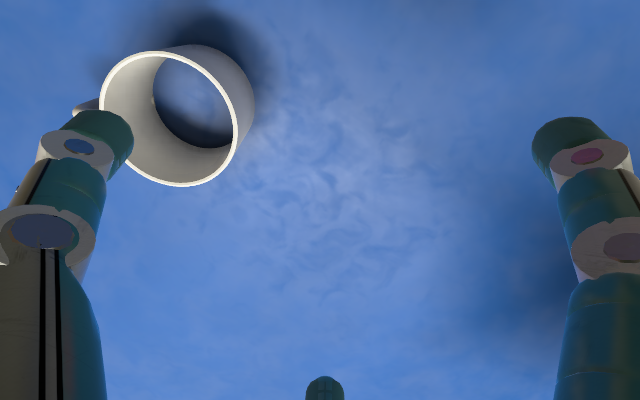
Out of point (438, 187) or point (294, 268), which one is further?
point (294, 268)

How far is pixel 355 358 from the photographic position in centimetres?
44.5

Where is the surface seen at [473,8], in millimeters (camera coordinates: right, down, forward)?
(113, -141, 268)

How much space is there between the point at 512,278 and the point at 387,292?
0.429 feet

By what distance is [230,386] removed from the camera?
0.477 metres

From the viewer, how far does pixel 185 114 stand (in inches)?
12.25

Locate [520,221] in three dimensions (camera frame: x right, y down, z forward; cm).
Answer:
(19.3, 2.1, 35.0)

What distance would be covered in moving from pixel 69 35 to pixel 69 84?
0.128 ft

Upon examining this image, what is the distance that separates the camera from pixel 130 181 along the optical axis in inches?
13.48

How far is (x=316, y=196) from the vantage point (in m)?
0.344

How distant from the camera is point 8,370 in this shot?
49 mm

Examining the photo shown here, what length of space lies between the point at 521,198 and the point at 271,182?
0.234 metres

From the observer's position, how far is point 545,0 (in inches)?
10.42

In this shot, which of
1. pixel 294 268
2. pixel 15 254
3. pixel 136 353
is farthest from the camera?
pixel 136 353

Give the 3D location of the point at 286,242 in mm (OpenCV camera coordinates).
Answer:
(-34, 43, 369)

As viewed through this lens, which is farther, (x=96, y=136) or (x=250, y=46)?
(x=250, y=46)

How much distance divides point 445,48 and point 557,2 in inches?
3.24

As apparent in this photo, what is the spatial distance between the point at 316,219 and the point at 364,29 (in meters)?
0.173

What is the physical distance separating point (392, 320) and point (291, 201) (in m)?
0.187

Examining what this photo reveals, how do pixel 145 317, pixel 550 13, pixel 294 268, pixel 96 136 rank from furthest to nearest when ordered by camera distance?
pixel 145 317 > pixel 294 268 > pixel 550 13 > pixel 96 136

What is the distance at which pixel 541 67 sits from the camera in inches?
11.25

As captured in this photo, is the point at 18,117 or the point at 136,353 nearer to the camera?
the point at 18,117

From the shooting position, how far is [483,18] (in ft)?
0.890
